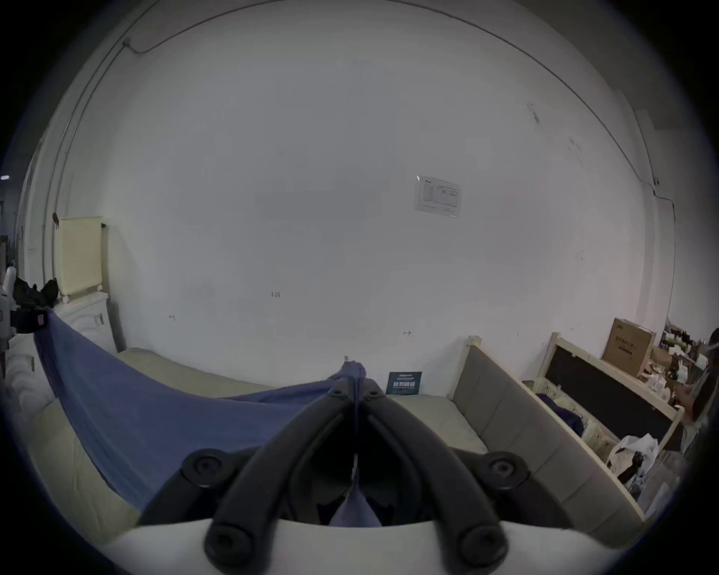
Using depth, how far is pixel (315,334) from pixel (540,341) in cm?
145.7 cm.

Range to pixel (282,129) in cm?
72.6 cm.

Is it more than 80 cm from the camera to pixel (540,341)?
Yes.

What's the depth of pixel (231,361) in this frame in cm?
91.8 cm.

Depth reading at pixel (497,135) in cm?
79.6 cm.

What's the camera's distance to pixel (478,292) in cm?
95.8 cm.

